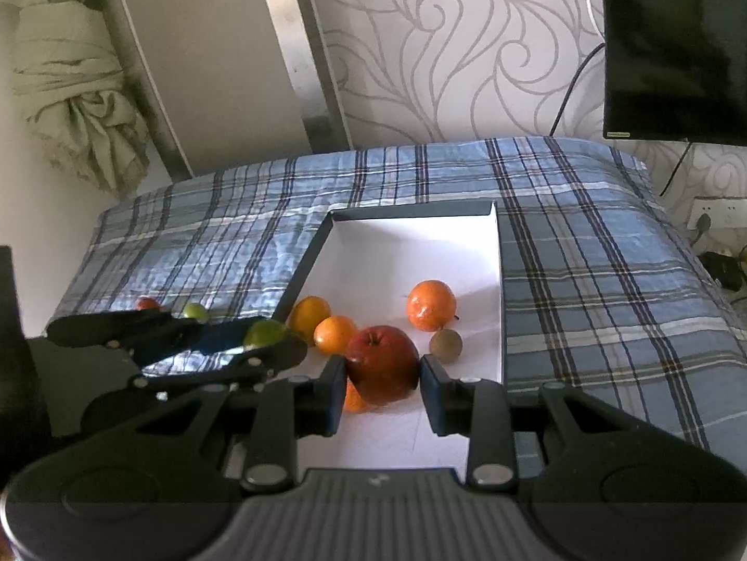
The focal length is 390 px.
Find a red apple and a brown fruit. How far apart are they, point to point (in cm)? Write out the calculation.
Red apple: at (383, 364), depth: about 13.5 cm
Brown fruit: at (446, 345), depth: about 26.3 cm
Gap in the image plane: about 4.9 cm
Depth gap = 26.3 - 13.5 = 12.8 cm
Straight-line distance = sqrt(gap in the image plane^2 + depth gap^2) = sqrt(4.9^2 + 12.8^2) = 13.7 cm
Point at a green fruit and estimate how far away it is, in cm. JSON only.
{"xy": [267, 333], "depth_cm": 23.3}
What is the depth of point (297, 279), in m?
0.333
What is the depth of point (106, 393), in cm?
13.1
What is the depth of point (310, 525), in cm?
4.5
